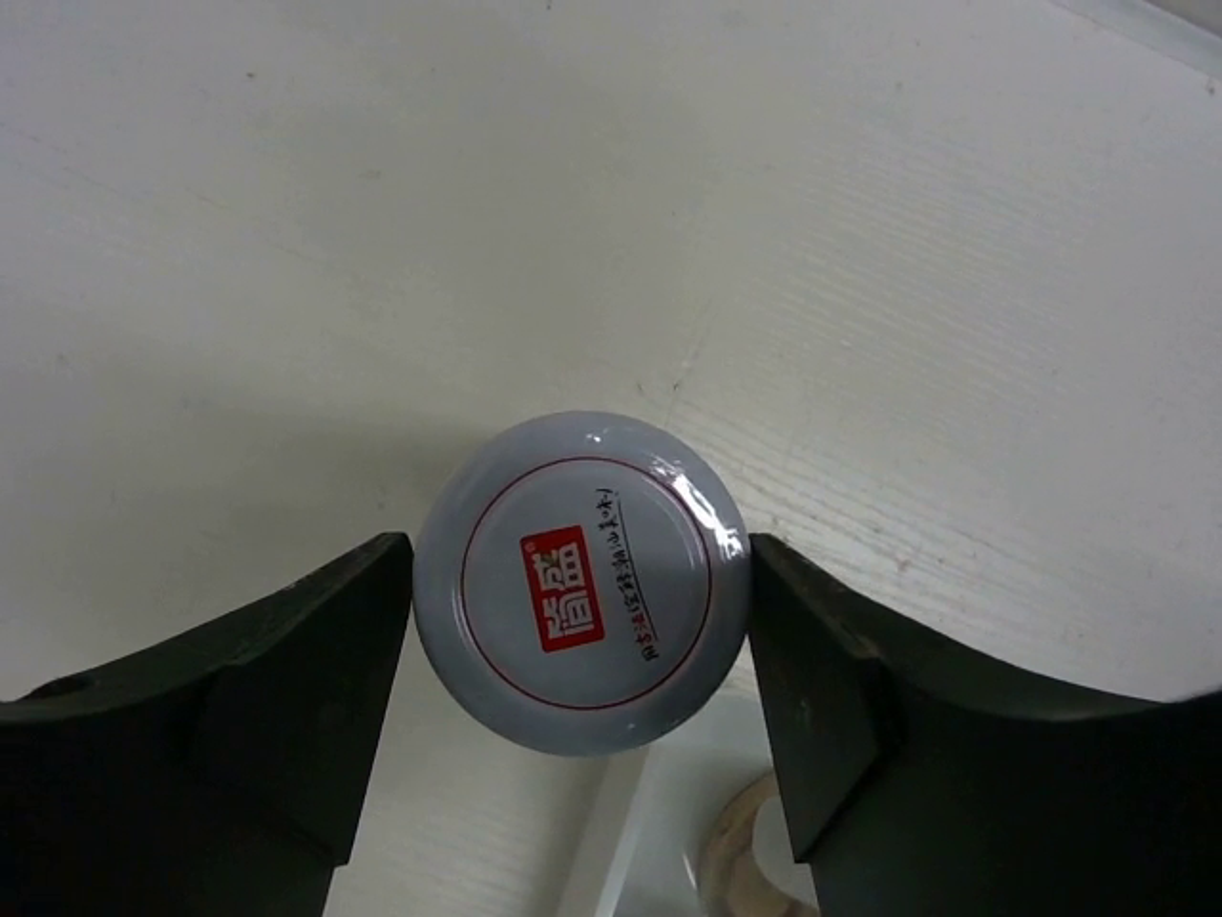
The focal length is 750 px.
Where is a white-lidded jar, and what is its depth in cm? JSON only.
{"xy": [579, 585], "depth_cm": 13.2}
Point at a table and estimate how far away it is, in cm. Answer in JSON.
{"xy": [802, 228], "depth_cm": 23.9}
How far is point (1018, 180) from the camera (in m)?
0.247
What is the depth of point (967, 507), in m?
0.240
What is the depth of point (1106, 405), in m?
0.247
